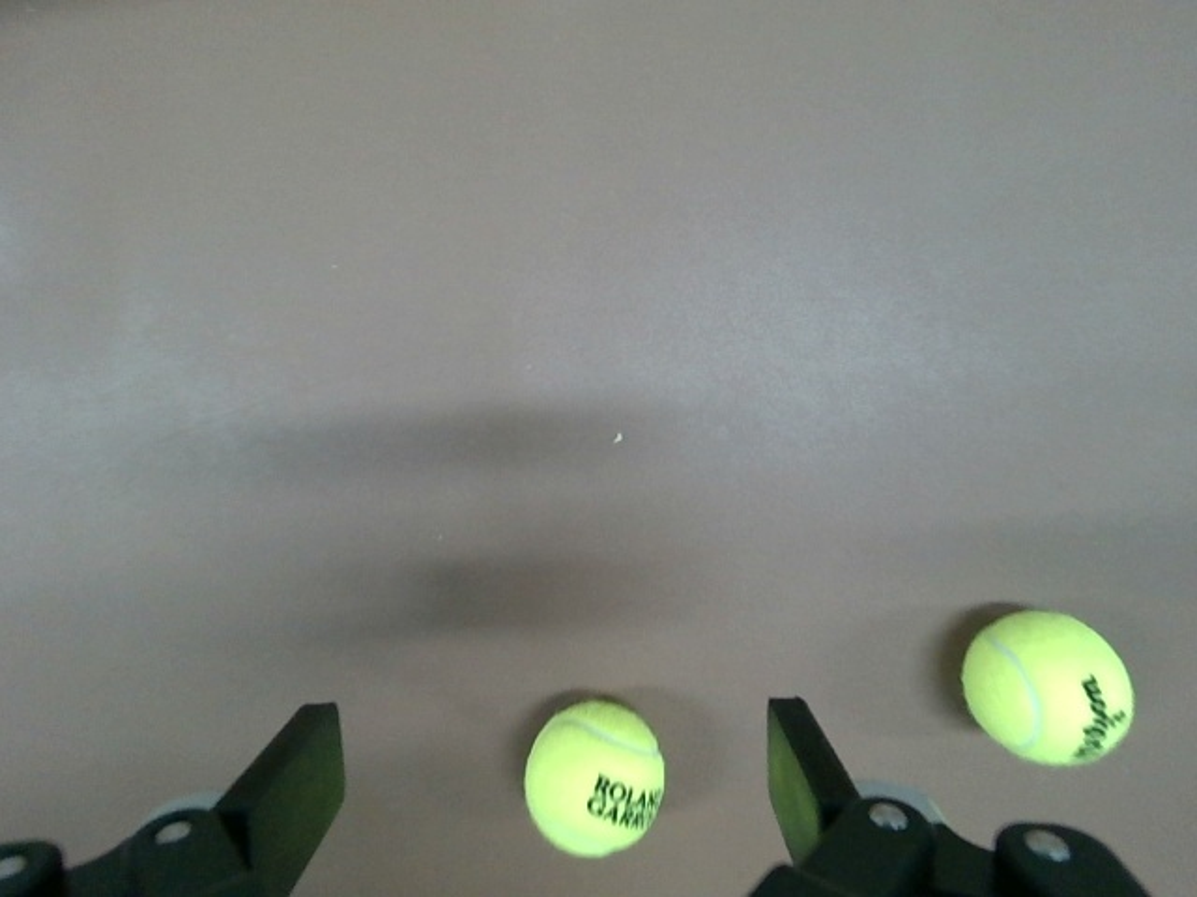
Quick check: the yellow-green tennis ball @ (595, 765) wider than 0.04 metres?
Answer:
Yes
